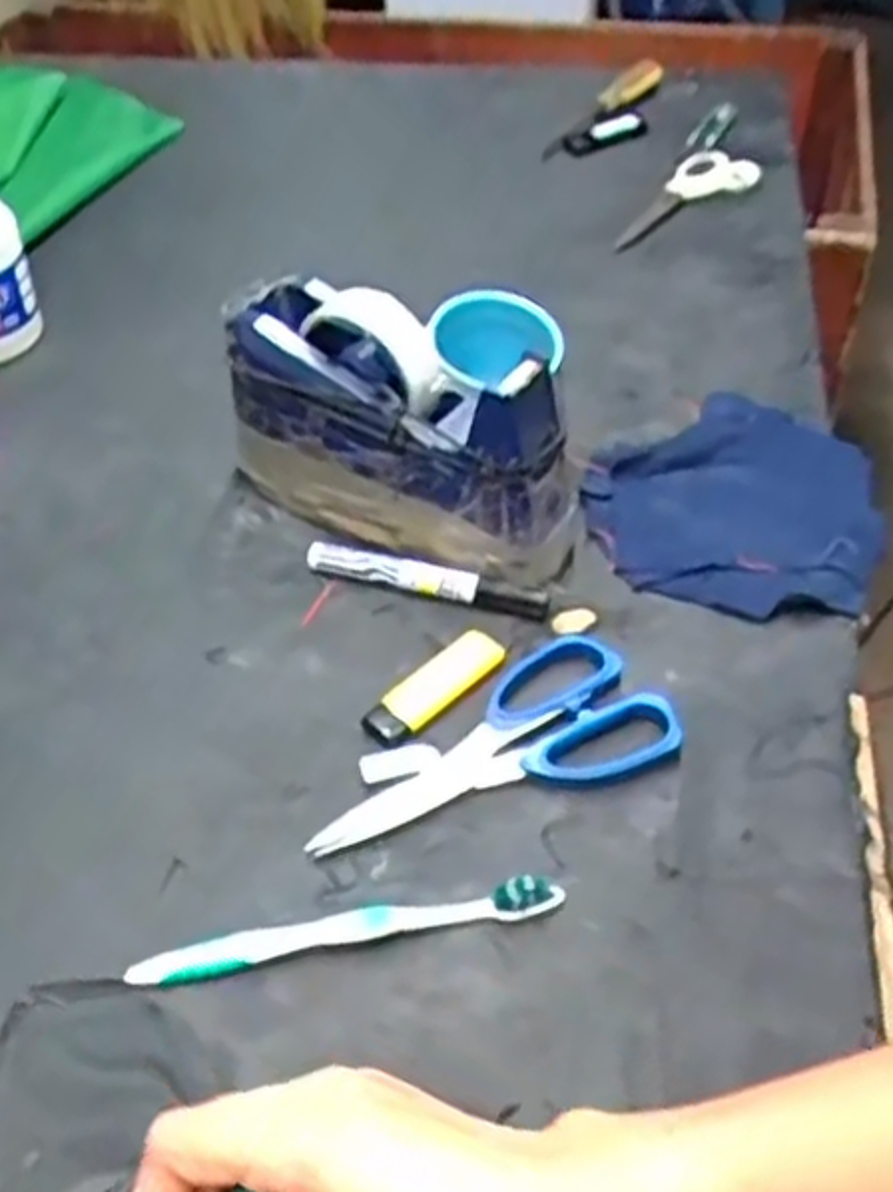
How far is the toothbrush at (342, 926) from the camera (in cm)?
50.6
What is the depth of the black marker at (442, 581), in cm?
65.7
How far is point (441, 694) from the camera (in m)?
0.593
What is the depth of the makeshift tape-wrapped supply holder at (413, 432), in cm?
67.5
